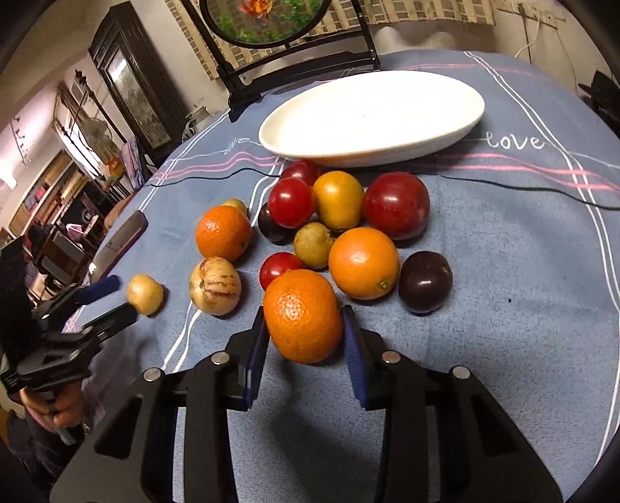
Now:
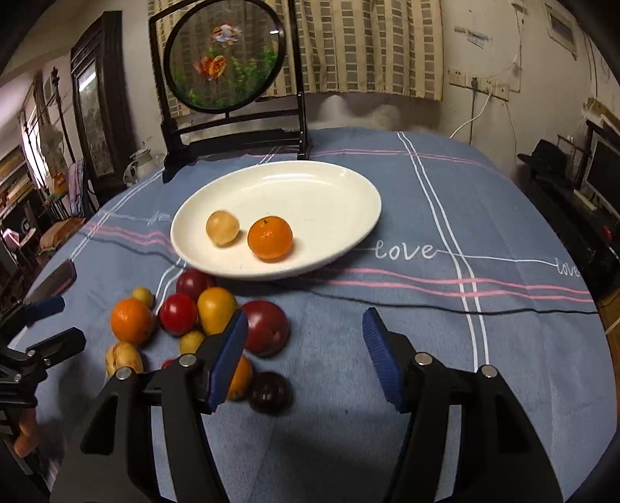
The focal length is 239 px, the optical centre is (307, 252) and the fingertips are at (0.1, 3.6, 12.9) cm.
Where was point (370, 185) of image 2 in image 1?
[462, 85]
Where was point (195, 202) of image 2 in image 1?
[281, 112]
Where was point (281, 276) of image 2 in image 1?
[406, 156]
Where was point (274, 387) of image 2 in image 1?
[438, 267]
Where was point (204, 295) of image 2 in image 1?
[321, 180]
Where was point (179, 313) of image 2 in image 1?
[294, 199]
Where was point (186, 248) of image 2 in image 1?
[283, 144]
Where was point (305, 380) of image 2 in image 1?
[458, 266]
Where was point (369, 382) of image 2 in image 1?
[525, 263]
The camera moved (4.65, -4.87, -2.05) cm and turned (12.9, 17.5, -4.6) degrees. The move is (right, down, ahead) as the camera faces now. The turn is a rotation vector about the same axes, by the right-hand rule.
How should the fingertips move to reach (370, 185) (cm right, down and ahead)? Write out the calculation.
Same point in image 1: (462, 85)
Lens distortion: too large to triangulate
Depth by eye: about 28.6 cm
Right of the camera: about 8.0 cm
Down from the camera: about -8.5 cm
Offset = (right, down, depth) - fingertips = (8.0, -8.5, 28.6) - (0.1, 3.6, 12.9) = (7.9, -12.1, 15.7) cm
Between the fingers? no
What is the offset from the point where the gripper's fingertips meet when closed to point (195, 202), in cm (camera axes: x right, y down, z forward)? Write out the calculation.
Same point in image 1: (281, 112)
Lens distortion: too large to triangulate
Depth by eye: about 30.8 cm
Right of the camera: about -15.9 cm
Down from the camera: about -7.2 cm
Offset = (right, down, depth) - fingertips = (-15.9, -7.2, 30.8) - (0.1, 3.6, 12.9) = (-16.0, -10.8, 17.9) cm
Between the fingers? no
